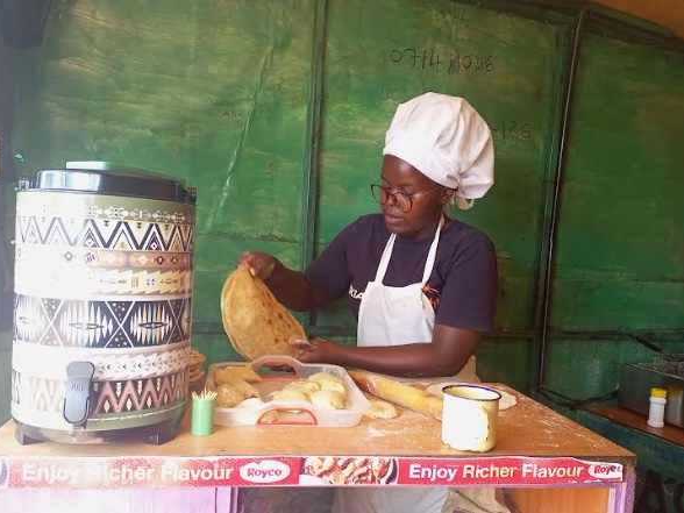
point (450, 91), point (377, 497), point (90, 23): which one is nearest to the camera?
point (377, 497)

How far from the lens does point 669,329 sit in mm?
2840

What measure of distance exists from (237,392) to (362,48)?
1.56 m

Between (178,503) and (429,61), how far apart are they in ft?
6.34

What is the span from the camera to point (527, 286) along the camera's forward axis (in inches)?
101

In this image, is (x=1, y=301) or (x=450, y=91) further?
(x=450, y=91)

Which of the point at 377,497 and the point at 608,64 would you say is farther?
the point at 608,64

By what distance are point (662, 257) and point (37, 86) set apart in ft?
9.32

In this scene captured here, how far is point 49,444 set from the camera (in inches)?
34.3

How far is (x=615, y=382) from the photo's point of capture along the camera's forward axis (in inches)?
109

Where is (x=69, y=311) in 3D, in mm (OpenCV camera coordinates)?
(-400, 80, 806)

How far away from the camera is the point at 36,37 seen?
69.6 inches

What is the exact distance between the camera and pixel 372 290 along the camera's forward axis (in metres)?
1.93

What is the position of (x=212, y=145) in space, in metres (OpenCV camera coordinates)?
(-0.48, -0.41, 2.07)

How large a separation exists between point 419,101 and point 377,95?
45 cm

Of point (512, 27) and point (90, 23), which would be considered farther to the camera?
point (512, 27)

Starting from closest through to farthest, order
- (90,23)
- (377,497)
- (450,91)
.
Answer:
(377,497)
(90,23)
(450,91)

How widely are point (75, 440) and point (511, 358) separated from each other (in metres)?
2.12

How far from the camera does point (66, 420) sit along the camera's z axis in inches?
31.6

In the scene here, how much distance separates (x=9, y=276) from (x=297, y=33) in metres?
1.33

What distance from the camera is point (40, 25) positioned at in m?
1.74

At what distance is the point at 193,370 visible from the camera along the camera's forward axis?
128 cm

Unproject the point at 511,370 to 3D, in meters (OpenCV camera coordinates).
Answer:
(0.78, 0.53, 2.58)
